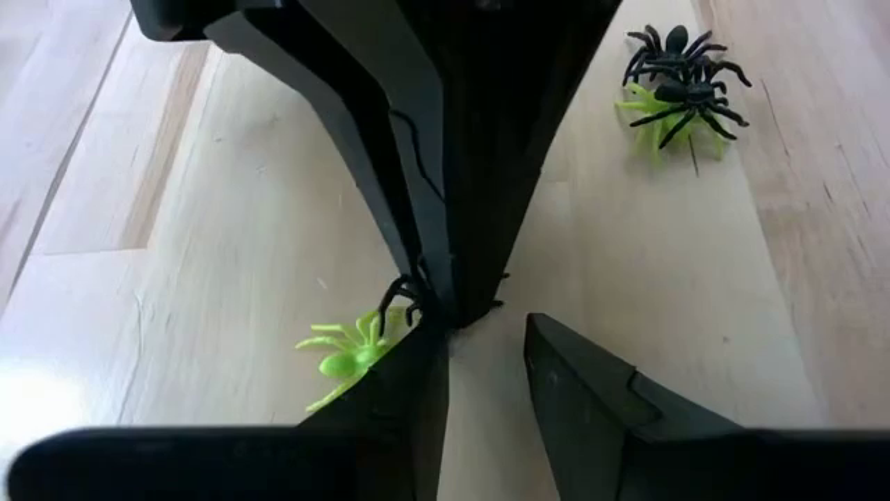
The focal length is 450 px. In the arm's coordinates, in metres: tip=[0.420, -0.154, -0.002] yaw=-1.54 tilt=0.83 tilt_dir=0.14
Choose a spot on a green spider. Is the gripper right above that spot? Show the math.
Green spider: pixel (348, 347)
Spot straight below the gripper: (490, 333)
Gap right in the image ≈ -0.037 m
Gap up in the image ≈ -0.001 m
Image right, in the arm's axes = (cos(yaw), sin(yaw)) = (cos(-1.54), sin(-1.54)) = (0.031, -1.000)
Image up, in the arm's axes = (-sin(yaw), cos(yaw)) = (1.000, 0.031)
Move = gap right × image right + gap up × image up = -0.037 × (0.031, -1.000) + (-0.001) × (1.000, 0.031) = (-0.002, 0.037) m
Goal = tip + move = (0.420, -0.154) + (-0.002, 0.037) = (0.418, -0.117) m
Length of the move = √((-0.002)² + 0.037²) = 0.037 m
Lined up (within 0.02 m)? 0.037 ≥ 0.02, so no
